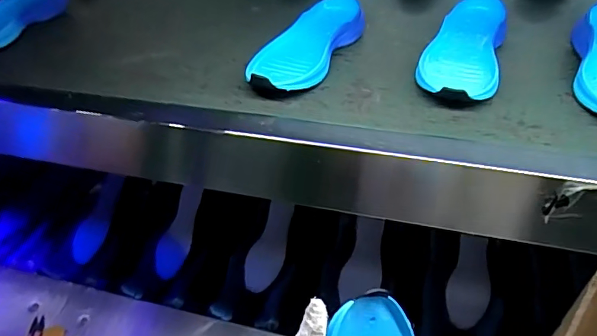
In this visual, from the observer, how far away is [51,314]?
0.854 meters

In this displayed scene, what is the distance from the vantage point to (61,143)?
1.133 metres

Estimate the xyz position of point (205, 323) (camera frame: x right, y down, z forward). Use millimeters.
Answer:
(-165, 275, 821)

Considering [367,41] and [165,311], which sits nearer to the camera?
[367,41]

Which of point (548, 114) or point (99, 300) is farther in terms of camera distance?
point (99, 300)

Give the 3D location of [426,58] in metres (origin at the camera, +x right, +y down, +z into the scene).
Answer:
(0.160, -0.136, 0.570)

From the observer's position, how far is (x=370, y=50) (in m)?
0.645

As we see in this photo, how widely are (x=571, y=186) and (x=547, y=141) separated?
58 mm

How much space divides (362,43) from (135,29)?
0.395 metres

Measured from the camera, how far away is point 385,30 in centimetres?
69.9

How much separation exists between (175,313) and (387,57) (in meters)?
0.581

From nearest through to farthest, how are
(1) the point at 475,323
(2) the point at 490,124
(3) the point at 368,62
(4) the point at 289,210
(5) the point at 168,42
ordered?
(2) the point at 490,124 < (3) the point at 368,62 < (5) the point at 168,42 < (1) the point at 475,323 < (4) the point at 289,210

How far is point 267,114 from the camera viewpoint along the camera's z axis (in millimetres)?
534

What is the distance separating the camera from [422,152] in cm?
47.0

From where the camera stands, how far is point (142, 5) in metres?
0.880

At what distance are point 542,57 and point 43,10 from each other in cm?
81.0

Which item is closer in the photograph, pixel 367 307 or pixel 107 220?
pixel 367 307

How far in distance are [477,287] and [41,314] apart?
801 mm

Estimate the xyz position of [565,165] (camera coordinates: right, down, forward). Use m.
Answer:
(0.252, -0.003, 0.429)

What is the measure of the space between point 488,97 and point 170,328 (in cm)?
64.7

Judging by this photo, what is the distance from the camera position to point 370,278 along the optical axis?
0.872 metres

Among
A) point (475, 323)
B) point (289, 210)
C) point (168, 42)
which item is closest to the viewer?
point (168, 42)

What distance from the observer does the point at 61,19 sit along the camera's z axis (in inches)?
33.51
